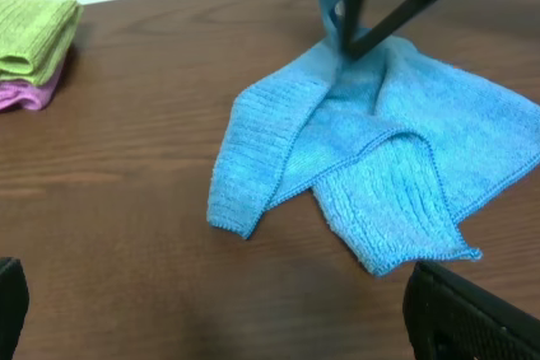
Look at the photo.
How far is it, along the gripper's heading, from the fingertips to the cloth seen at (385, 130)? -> approximately 0.193 metres
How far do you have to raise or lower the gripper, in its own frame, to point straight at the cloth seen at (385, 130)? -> down by 0.053 metres
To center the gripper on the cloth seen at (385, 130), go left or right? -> right
